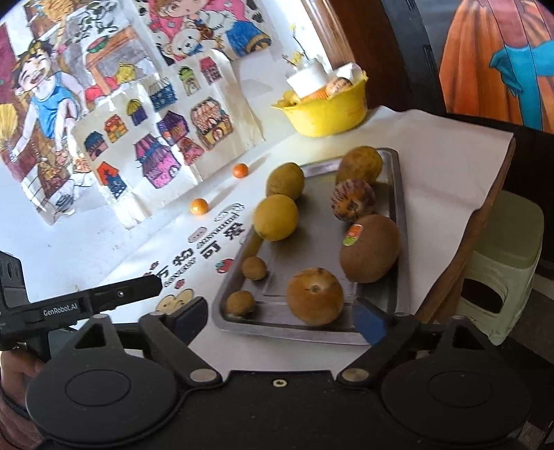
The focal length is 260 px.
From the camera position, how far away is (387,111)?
1.632 feet

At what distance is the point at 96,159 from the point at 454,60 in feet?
2.867

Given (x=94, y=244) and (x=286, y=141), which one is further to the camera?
(x=286, y=141)

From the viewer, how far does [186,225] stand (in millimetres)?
494

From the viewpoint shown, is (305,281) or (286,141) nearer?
(305,281)

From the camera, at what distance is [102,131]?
385 millimetres

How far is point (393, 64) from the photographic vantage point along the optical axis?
0.547m

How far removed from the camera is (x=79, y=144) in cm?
36.1

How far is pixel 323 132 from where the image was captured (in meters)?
0.497

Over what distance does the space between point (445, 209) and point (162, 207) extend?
0.506 metres

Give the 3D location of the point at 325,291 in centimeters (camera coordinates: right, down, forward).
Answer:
(3.7, 4.3, 20.6)

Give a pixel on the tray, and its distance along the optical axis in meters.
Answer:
(398,207), 0.267 meters

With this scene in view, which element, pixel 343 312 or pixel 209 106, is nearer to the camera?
pixel 343 312

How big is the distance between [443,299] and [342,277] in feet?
0.346

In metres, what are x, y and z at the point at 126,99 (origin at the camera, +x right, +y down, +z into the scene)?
(-0.300, -0.272, 0.387)

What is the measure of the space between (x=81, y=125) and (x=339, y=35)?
0.574m

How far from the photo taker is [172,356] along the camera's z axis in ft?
0.197

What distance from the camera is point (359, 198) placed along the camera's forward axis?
27.7 centimetres
